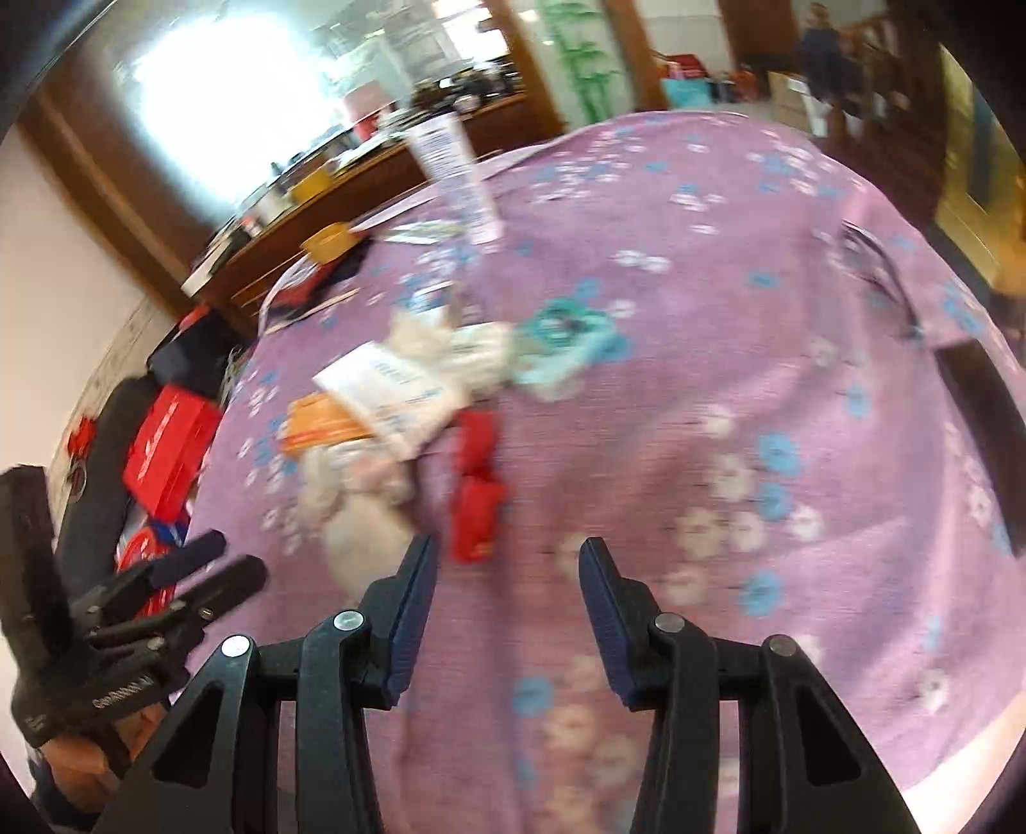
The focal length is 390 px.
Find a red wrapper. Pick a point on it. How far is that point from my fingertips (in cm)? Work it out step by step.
Where the fingertips would meet: pixel (509, 552), depth ≈ 12.9 cm
Red wrapper: pixel (475, 494), depth ≈ 20.5 cm
Forward = object depth - fingertip depth = 20.5 - 12.9 = 7.6 cm
Right of the fingertips ≈ -1.7 cm
Down from the fingertips ≈ -1.0 cm
Distance = sqrt(forward^2 + right^2 + down^2) = sqrt(7.6^2 + (-1.7)^2 + (-1.0)^2) = 7.9 cm
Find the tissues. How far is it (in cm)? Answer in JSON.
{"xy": [360, 527], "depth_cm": 20.4}
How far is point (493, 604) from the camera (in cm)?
20.8
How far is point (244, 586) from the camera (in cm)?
14.2
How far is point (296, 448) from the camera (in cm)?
25.6
